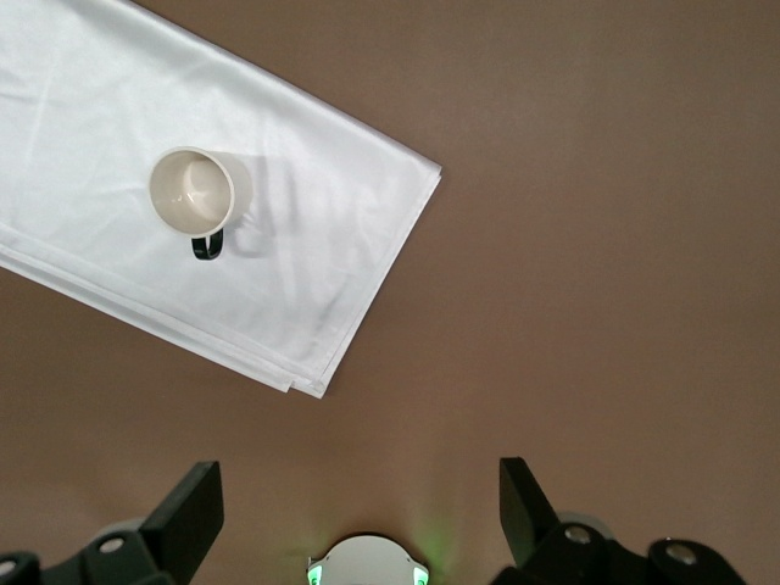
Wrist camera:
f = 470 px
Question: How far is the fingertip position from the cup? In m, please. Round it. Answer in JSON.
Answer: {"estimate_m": 0.39}

